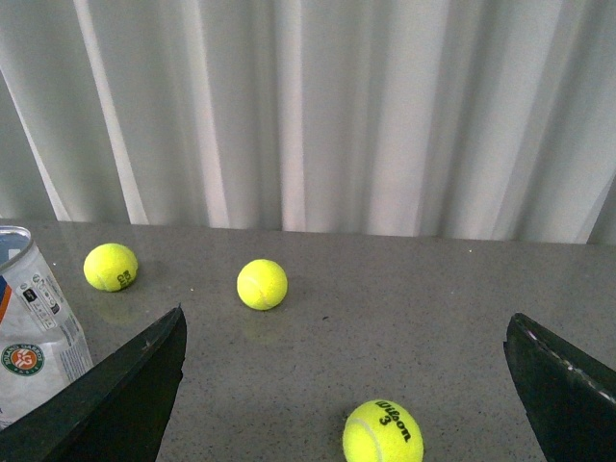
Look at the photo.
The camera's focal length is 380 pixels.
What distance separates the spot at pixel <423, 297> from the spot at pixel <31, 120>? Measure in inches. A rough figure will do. 27 inches
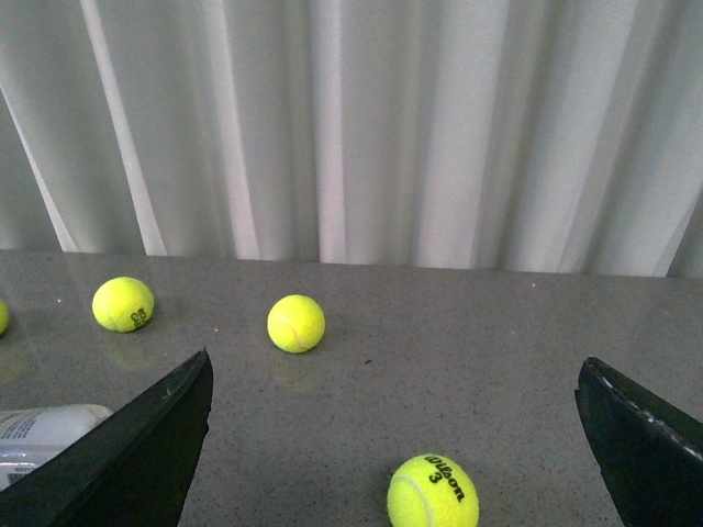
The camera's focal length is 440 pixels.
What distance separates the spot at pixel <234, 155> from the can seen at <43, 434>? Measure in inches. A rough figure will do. 17 inches
